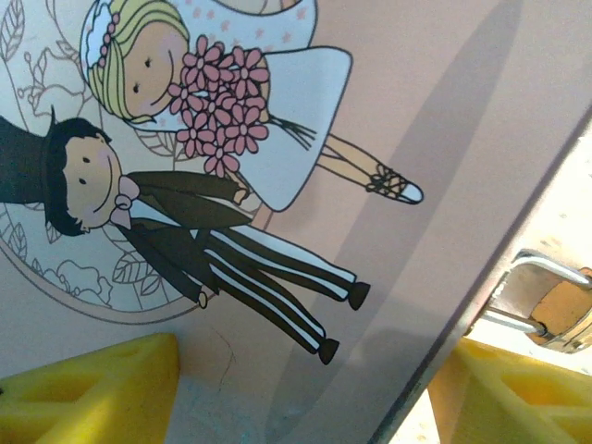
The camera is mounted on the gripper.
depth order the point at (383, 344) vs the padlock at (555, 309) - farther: The padlock at (555, 309)
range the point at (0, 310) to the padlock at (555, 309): 19 centimeters
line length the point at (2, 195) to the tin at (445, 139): 12 centimeters
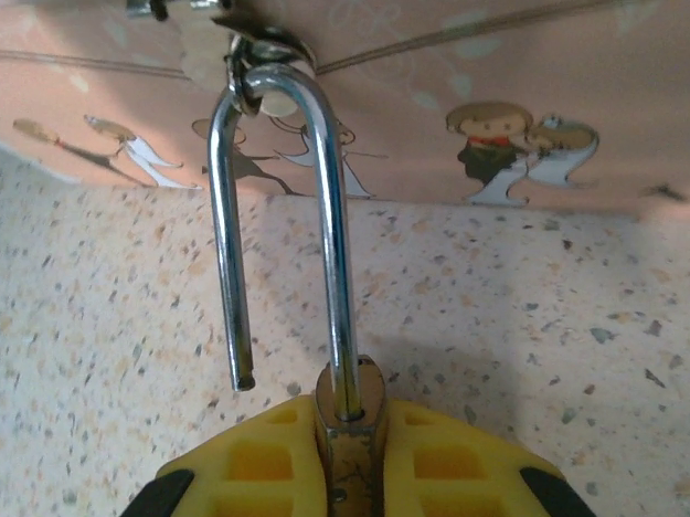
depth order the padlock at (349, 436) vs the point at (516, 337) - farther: The point at (516, 337)
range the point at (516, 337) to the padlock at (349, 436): 5 centimeters
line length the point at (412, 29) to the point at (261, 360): 8 centimeters
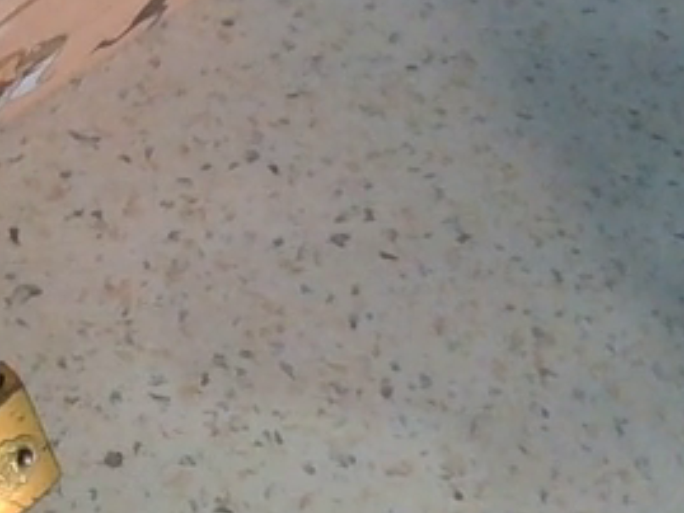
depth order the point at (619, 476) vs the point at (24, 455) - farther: The point at (619, 476)
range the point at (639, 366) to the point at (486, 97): 7 centimeters
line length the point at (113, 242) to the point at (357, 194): 6 centimeters
